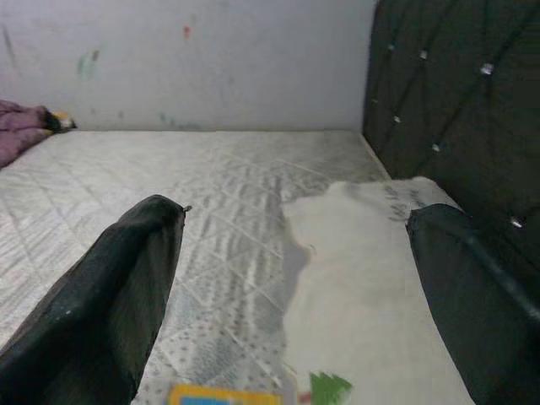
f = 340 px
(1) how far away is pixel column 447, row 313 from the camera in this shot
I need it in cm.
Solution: That's 8.4 centimetres.
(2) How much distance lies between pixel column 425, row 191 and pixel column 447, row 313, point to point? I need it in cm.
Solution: About 57.3 centimetres, straight-line.
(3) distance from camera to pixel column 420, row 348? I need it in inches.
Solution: Looks like 12.9 inches.
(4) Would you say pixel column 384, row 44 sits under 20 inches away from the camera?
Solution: no
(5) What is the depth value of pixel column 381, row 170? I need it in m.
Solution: About 1.051 metres.
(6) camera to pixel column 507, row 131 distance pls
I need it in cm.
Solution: 49.5 centimetres from the camera.
